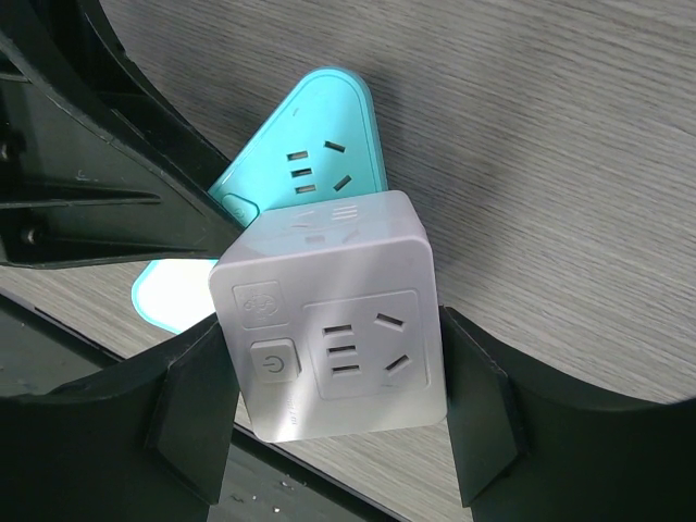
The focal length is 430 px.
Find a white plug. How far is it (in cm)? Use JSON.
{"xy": [324, 296], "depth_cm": 11.0}
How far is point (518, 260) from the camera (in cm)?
19.4
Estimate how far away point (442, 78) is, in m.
0.179
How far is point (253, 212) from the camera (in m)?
0.164
